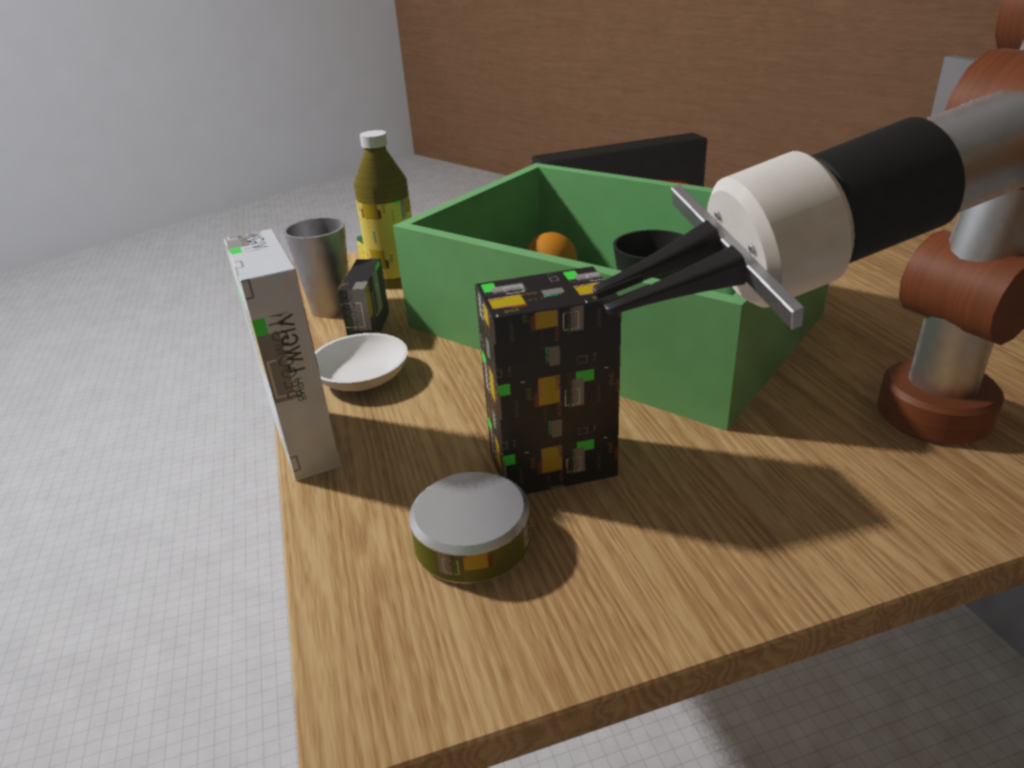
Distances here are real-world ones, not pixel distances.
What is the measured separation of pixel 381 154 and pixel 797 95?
2.379 m

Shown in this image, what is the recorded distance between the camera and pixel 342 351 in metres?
0.762

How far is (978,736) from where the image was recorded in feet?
3.869

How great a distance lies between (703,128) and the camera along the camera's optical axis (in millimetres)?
3059

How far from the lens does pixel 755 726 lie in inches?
47.89

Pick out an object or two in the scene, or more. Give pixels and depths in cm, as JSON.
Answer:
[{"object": "can", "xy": [470, 527], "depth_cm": 49.4}, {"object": "box", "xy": [550, 378], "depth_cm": 52.1}]

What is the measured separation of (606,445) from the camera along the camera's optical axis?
56.5 centimetres

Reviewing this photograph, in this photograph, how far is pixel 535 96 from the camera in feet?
11.962

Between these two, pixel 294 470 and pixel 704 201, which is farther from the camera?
pixel 704 201

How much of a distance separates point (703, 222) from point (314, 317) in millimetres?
589

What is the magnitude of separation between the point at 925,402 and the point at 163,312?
2747mm

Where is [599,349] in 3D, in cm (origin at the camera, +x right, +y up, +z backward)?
(6.2, 2.5, -51.9)

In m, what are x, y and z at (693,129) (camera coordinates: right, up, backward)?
(0.770, 1.080, -3.094)

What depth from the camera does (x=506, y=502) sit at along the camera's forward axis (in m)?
0.513

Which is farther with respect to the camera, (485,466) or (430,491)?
(485,466)

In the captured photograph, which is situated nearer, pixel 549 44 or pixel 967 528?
pixel 967 528

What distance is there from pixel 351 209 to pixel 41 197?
1352 millimetres

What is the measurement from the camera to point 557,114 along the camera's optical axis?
11.786 ft
